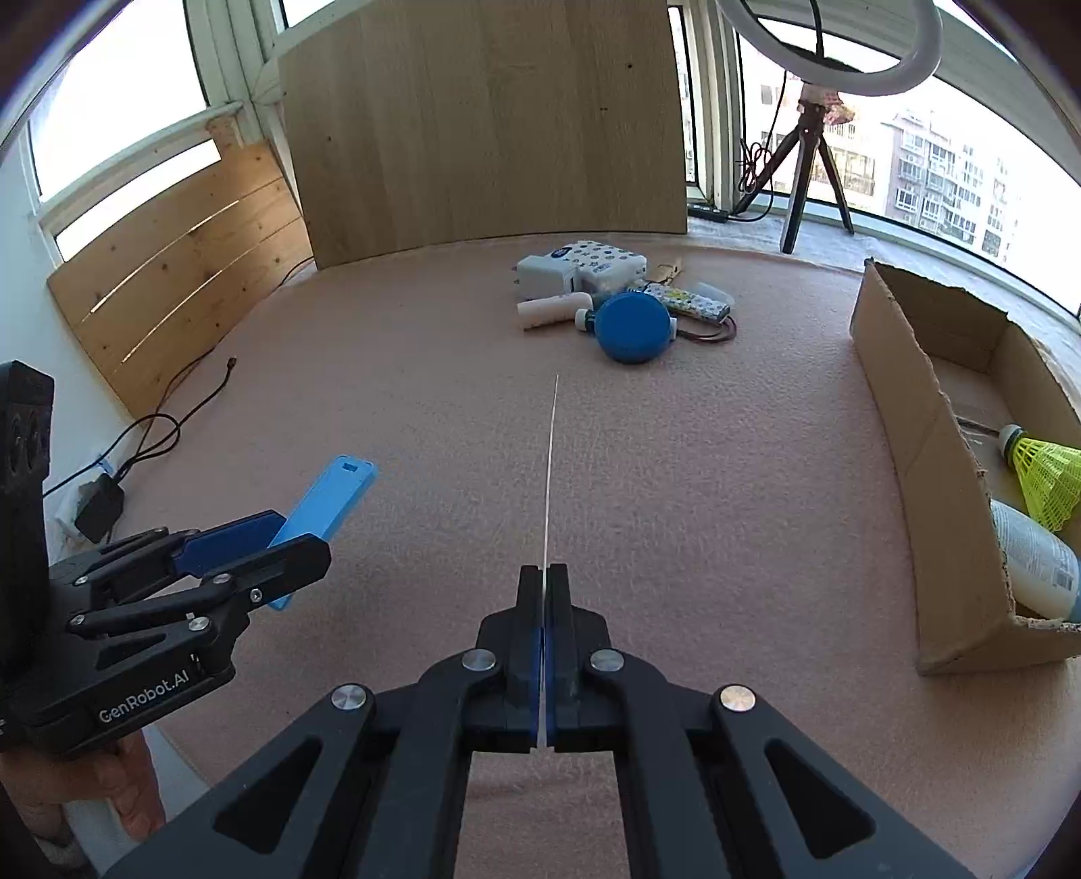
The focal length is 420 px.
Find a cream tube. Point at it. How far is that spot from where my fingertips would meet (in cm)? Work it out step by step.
Where the fingertips would meet: pixel (546, 584), depth ≈ 12.9 cm
Cream tube: pixel (551, 313), depth ≈ 28.8 cm
Ahead = object depth − fingertip depth = 28.8 − 12.9 = 15.9 cm
Right of the fingertips ≈ 0.5 cm
Down from the fingertips ≈ -14.9 cm
Total distance = √(ahead² + right² + down²) = √(15.9² + 0.5² + (-14.9)²) = 21.8 cm
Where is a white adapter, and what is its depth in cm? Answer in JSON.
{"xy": [569, 271], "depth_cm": 29.0}
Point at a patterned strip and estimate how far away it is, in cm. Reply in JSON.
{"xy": [690, 301], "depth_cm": 27.3}
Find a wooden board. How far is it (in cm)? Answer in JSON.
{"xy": [487, 122], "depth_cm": 35.6}
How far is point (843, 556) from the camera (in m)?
0.15
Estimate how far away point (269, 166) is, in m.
0.46
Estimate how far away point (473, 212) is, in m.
0.44
